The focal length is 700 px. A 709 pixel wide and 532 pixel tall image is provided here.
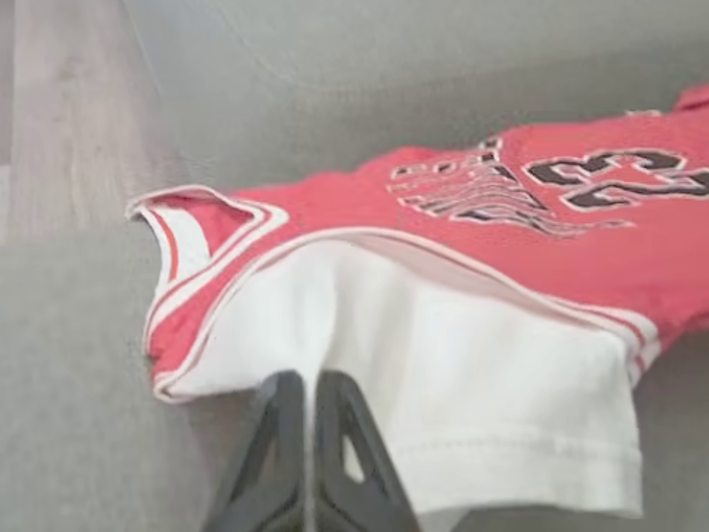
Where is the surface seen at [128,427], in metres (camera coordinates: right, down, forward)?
(-0.077, 0.055, 0.228)

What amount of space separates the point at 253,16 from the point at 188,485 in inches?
20.68

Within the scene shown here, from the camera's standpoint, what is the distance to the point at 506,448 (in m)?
0.147

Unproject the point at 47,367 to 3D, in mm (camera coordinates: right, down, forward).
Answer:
(-116, 38, 252)

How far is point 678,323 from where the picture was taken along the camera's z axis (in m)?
0.205

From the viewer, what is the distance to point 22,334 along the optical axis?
10.59 inches

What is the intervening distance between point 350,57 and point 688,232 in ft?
1.252

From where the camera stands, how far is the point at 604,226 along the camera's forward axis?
252mm

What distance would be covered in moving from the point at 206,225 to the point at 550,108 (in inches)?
16.22

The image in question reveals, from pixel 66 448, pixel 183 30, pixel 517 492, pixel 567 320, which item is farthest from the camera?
pixel 183 30

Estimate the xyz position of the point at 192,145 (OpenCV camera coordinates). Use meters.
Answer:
(-0.174, -0.128, 0.749)

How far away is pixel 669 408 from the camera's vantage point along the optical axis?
233 mm

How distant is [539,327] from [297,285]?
6.0 cm

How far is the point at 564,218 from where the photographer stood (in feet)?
0.874

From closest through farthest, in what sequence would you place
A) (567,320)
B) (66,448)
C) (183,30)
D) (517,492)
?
1. (517,492)
2. (567,320)
3. (66,448)
4. (183,30)

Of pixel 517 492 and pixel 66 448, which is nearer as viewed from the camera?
pixel 517 492

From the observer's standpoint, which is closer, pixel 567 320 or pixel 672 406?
pixel 567 320

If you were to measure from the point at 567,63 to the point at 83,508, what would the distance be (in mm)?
536

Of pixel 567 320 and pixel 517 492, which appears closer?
pixel 517 492

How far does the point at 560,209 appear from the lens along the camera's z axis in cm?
27.4

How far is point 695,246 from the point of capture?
23.0 centimetres

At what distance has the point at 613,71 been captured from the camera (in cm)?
61.8

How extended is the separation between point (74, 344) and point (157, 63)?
763 mm
